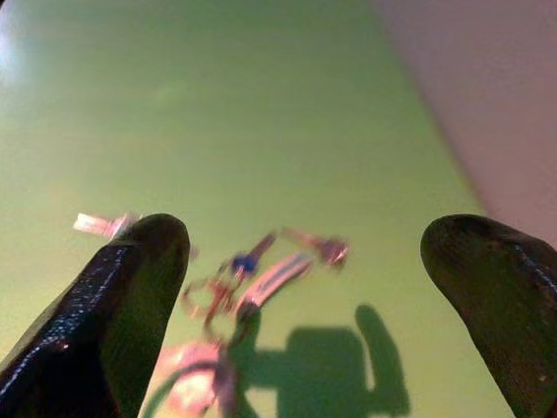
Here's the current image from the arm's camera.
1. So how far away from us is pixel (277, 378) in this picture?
24.6 cm
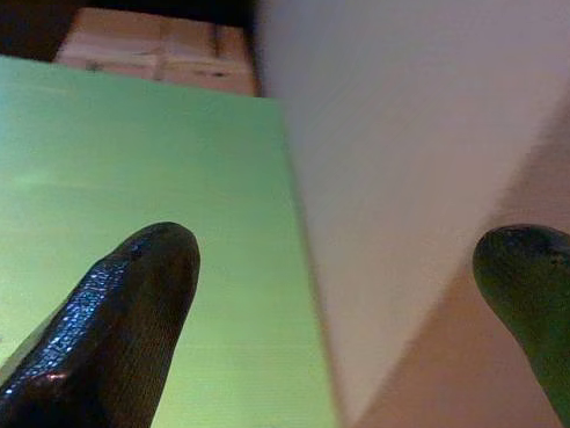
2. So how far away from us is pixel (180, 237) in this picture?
9.6 cm
